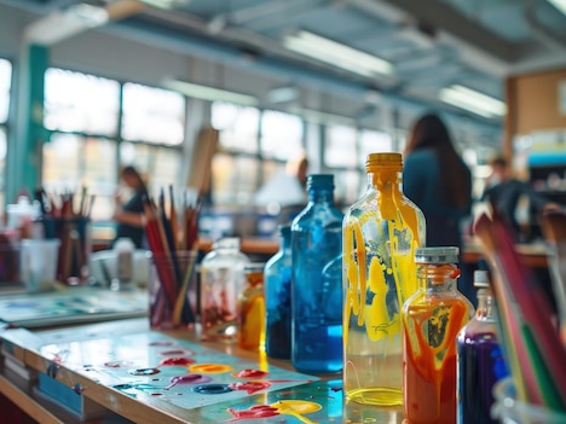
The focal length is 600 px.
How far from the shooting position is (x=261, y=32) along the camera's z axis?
699 centimetres

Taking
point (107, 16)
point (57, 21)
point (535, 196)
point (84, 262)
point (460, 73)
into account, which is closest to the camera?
point (84, 262)

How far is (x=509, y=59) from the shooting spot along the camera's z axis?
7.40 meters

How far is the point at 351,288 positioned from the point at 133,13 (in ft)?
17.3

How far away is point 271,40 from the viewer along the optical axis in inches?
234

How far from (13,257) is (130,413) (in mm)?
1444

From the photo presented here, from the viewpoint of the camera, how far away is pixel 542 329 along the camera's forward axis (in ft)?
1.22

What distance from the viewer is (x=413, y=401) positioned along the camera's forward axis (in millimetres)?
615

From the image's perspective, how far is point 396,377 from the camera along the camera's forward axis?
70cm

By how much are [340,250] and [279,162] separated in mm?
9116

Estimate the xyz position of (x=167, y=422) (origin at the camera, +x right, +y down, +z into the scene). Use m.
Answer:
(-0.12, 0.22, 0.64)

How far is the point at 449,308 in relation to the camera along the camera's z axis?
622mm

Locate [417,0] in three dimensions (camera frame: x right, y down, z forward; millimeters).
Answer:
(1301, -2042, 5730)

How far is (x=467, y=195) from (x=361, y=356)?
6.56 feet

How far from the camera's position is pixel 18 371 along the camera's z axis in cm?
109

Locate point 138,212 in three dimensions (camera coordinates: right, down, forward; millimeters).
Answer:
(-1043, 0, 4357)

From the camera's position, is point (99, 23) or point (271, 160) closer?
point (99, 23)

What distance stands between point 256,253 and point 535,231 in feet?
11.0

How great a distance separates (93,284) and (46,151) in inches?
226

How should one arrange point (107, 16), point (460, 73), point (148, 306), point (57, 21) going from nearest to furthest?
point (148, 306) → point (107, 16) → point (57, 21) → point (460, 73)

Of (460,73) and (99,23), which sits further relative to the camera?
(460,73)

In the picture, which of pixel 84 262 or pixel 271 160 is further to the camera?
pixel 271 160

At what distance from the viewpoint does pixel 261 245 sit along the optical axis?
3.91m
